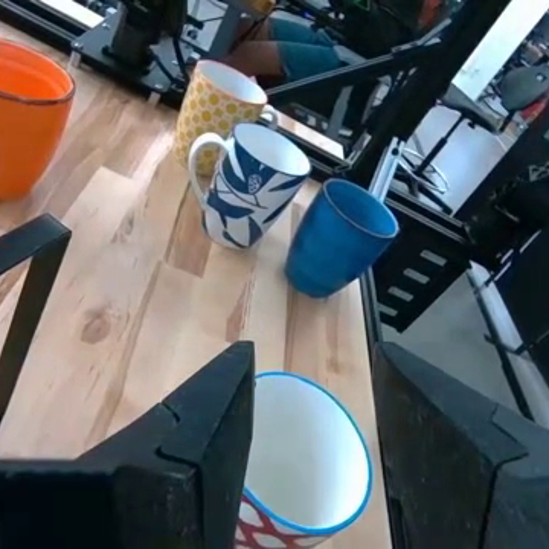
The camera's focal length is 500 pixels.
the white patterned mug seen at (264, 165) left/right of gripper: left
the dark mug seen at (349, 223) horizontal side vs hand: right
the dark mug seen at (349, 223) ahead of fingertips along the tool axis: 0.345 meters
